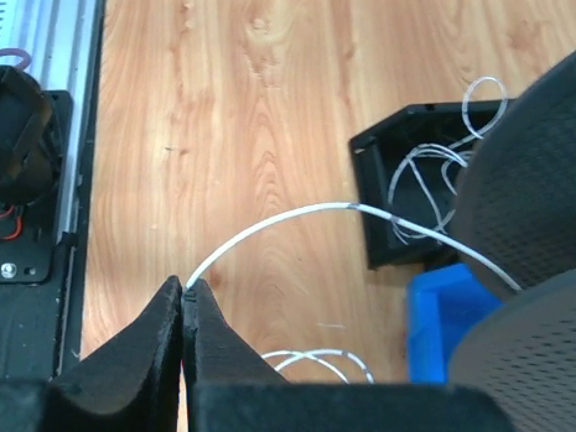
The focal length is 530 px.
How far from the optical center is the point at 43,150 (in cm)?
45.6

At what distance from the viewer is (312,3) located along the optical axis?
580 mm

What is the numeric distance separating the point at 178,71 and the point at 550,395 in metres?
0.468

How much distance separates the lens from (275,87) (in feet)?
1.769

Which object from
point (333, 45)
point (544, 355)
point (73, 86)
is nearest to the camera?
point (544, 355)

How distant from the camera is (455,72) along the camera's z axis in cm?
55.6

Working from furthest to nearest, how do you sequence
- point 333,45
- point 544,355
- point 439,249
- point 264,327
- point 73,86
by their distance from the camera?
point 333,45
point 73,86
point 264,327
point 439,249
point 544,355

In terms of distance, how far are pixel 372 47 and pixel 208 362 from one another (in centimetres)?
52.5

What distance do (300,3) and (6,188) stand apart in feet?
1.181

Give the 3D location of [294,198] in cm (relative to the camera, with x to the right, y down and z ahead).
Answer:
(0.3, -1.6, 49.5)

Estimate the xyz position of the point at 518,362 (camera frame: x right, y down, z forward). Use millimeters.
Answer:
(60, 39, 150)

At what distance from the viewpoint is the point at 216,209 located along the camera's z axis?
0.486 m

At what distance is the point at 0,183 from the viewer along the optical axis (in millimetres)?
386

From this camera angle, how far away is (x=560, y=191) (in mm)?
175

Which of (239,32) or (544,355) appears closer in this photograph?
(544,355)

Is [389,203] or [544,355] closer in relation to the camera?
[544,355]

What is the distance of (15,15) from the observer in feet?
1.812

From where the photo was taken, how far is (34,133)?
1.250 feet

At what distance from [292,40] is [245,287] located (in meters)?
0.267

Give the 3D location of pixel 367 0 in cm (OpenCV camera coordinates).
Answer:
(8.1, -22.9, 58.5)

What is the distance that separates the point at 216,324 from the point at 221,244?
1.225 feet

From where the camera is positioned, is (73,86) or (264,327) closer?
(264,327)

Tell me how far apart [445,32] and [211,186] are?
0.291 meters
